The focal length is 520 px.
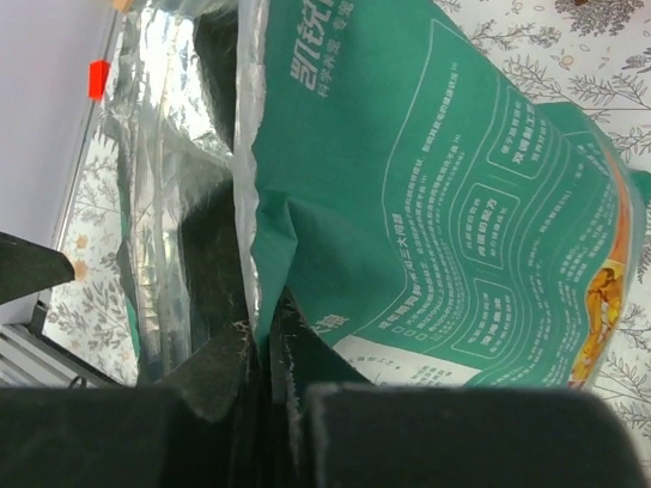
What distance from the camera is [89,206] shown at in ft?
2.169

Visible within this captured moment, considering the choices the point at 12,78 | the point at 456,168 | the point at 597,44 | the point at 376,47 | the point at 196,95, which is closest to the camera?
the point at 196,95

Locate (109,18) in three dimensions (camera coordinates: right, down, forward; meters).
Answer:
(-0.319, -0.333, 0.725)

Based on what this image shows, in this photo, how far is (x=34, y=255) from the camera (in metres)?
0.204

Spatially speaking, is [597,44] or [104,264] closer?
[597,44]

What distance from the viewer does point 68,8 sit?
67.9 centimetres

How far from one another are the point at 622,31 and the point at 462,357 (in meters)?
0.348

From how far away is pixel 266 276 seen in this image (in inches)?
4.42

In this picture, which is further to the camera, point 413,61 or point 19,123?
point 19,123

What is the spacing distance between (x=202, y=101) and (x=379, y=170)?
64 millimetres

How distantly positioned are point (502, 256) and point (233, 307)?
0.125 metres

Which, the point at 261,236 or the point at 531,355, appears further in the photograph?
the point at 531,355

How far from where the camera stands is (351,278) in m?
0.159

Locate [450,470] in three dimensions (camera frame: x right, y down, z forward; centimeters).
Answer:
(0.7, 1.3, 3.1)

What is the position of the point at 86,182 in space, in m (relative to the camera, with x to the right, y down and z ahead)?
(-0.322, -0.083, 0.666)

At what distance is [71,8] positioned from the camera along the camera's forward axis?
2.243 feet

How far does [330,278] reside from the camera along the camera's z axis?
0.507ft

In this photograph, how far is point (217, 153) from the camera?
0.126m

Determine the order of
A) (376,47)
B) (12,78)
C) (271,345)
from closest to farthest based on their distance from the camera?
(271,345)
(376,47)
(12,78)

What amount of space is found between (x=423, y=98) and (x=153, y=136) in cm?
8.6

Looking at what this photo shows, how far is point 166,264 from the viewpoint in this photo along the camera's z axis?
135 mm

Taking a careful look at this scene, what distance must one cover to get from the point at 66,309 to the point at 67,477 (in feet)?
2.372

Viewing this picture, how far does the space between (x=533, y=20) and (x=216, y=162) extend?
411 millimetres
